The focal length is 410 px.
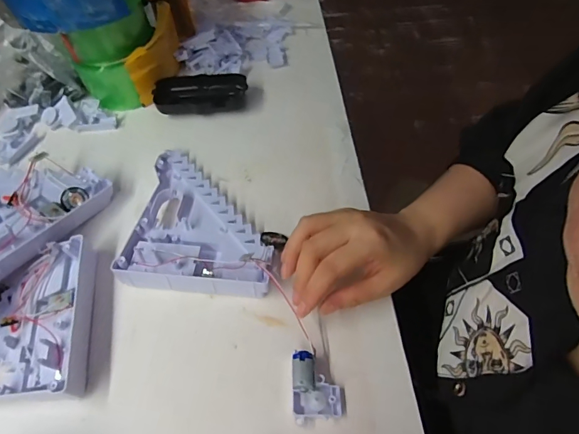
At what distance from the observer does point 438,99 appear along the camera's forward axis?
4.950ft

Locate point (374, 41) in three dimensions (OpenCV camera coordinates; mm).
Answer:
(350, -729, 1706)

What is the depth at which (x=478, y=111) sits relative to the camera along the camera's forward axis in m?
1.493

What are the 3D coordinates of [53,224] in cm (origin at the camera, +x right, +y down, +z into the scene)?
(-21.8, 0.7, 36.8)

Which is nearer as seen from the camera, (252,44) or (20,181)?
(20,181)

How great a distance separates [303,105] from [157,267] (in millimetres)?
268

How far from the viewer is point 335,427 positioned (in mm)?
298

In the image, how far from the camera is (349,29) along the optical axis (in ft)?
5.542

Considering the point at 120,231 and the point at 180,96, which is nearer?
the point at 120,231

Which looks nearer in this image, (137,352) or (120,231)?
(137,352)

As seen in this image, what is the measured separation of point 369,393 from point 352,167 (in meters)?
0.222

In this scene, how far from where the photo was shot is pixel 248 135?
1.538 ft

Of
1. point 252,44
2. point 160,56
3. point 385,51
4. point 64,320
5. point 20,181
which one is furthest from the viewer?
point 385,51

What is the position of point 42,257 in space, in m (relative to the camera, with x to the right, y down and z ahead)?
(-0.225, 0.037, 0.362)

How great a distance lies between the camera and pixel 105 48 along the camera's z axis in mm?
460

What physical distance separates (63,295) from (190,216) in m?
0.128

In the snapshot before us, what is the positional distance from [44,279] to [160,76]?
277 mm

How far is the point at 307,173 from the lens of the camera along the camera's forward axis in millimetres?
446

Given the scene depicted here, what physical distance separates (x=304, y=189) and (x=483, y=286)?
0.647 ft

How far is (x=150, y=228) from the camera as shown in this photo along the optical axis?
1.256 feet

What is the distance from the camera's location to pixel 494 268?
0.986 feet

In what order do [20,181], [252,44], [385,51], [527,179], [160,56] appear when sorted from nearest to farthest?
[527,179] < [20,181] < [160,56] < [252,44] < [385,51]

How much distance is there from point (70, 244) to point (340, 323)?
25.0 centimetres
